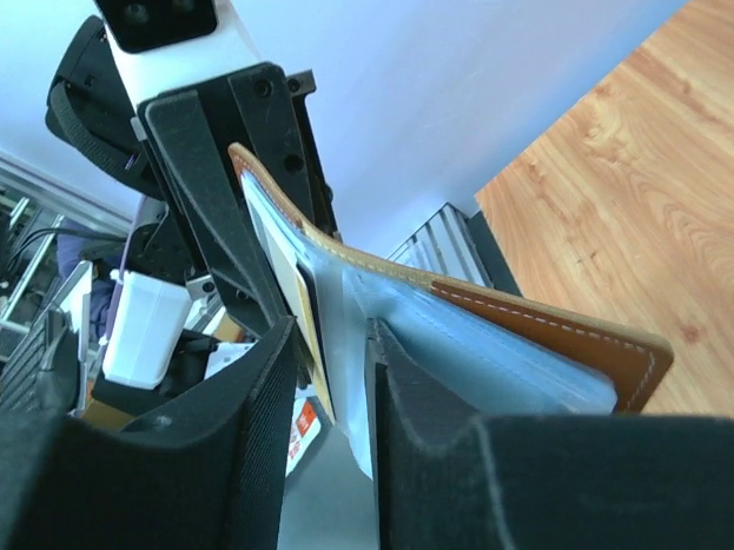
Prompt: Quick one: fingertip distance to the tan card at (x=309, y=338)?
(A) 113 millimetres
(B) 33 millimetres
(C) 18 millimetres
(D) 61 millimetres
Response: (C) 18 millimetres

